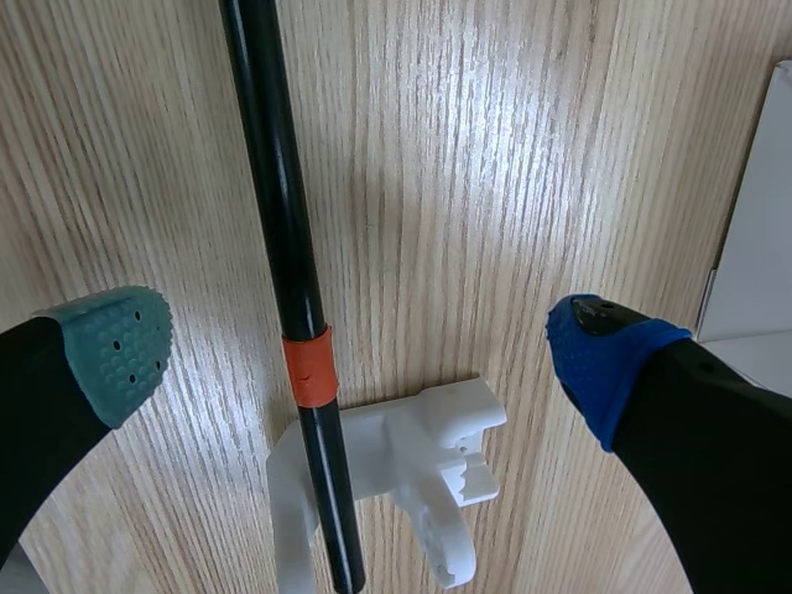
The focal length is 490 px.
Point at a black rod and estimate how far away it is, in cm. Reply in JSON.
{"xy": [277, 224], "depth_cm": 10.6}
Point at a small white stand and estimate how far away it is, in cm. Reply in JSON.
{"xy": [408, 483], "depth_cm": 16.1}
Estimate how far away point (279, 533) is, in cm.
14.6
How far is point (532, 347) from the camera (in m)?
0.19
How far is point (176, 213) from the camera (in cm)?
13.0
